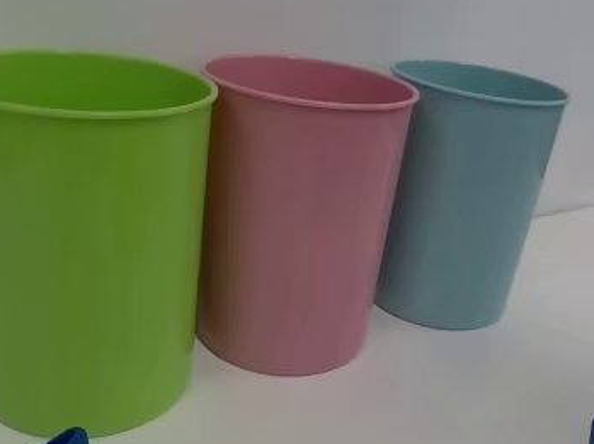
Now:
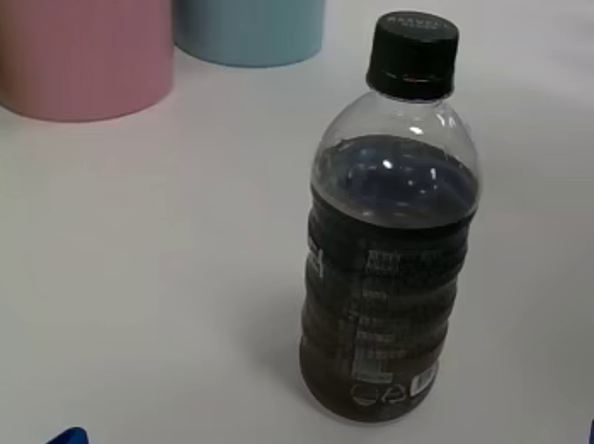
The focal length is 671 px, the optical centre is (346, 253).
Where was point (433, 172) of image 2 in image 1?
out of view
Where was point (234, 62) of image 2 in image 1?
[423, 321]
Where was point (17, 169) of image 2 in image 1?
[223, 427]
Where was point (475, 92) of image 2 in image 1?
out of view
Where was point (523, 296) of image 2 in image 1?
out of view
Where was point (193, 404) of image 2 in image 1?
out of view
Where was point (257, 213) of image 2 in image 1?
out of view
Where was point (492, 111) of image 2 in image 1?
out of view
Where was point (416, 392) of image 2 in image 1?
out of view
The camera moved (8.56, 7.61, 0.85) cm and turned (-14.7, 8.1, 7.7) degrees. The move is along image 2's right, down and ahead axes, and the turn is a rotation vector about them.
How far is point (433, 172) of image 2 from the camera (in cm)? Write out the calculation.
Same point in image 1: out of view, so can't triangulate
Depth by eye ≈ 24.7 cm
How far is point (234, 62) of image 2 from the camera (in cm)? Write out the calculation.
Same point in image 1: (423, 321)
Lens distortion: small
With the camera's turn undone = (423, 321) rotated by (14.7, -8.1, -7.7) degrees = (325, 144)
Parallax in x = 325 - 234 = 91 px
Pixels from centre = 325 - 346 = -21 px
Depth = (focal length · move right - pixels from centre · move ahead) / parallax = (671 · 8.56 - (-21) · 0.85) / 91 = (5743.76 - (-17.85)) / 91 = 5761.61 / 91 = 63.3 cm
